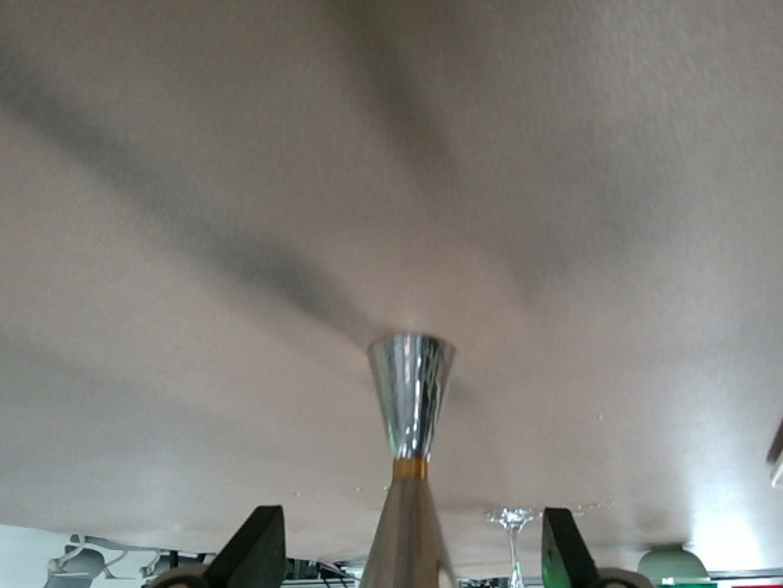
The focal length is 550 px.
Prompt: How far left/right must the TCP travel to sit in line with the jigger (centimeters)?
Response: 0.5cm left

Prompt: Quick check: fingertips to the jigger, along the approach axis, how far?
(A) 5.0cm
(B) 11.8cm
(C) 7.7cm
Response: (A)

